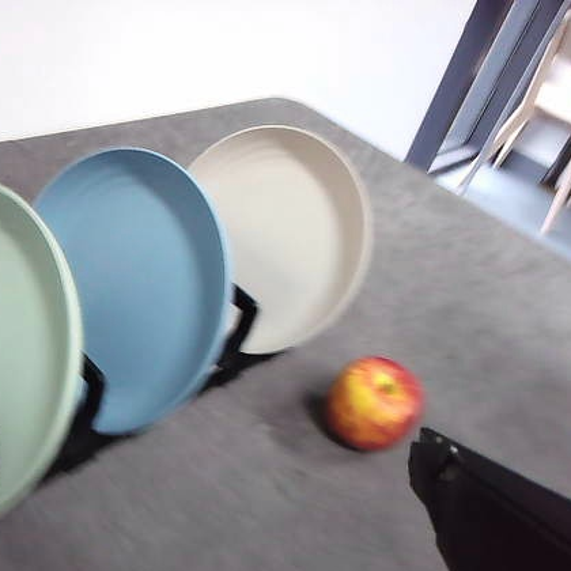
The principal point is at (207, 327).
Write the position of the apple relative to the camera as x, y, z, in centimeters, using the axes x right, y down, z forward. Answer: (13.1, 5.4, 47.5)
